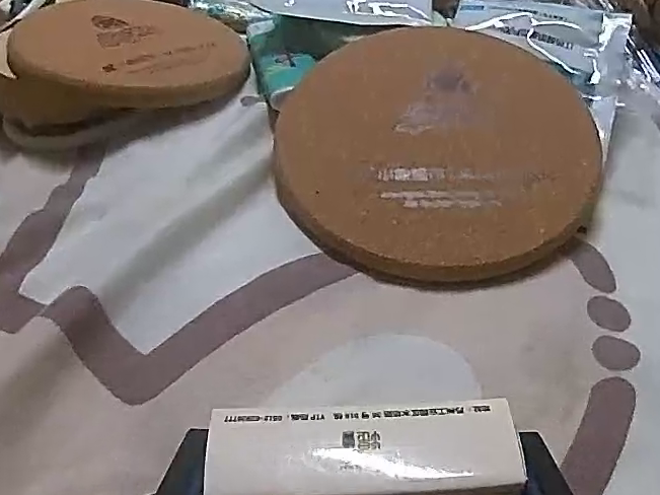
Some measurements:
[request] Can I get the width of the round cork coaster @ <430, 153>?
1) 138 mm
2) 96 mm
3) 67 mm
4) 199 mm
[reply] 2) 96 mm
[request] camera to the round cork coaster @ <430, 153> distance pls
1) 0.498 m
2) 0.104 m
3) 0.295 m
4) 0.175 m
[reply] 4) 0.175 m
